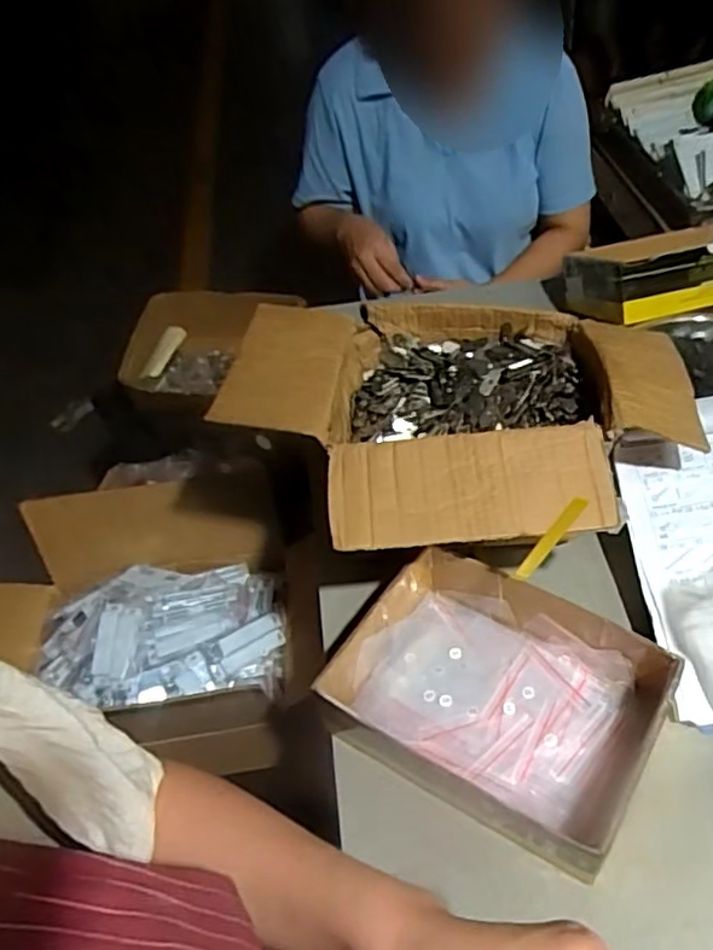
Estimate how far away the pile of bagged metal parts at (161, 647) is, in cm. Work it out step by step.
Edges: (40, 649), (285, 623)
True span ≈ 29.5 cm
Span in pixels = sqrt((285 - 40)^2 + (649 - 623)^2) = 246 px
Focal length ≈ 700 px
Depth = focal length * true span / span in pixels = 700 * 29.5 / 246 = 83.9 cm
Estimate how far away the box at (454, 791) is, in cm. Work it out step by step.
Edges: (353, 623), (639, 782)
True span ≈ 27.2 cm
Span in pixels = sqrt((639 - 353)^2 + (782 - 623)^2) = 327 px
Depth = focal length * true span / span in pixels = 700 * 27.2 / 327 = 58.2 cm
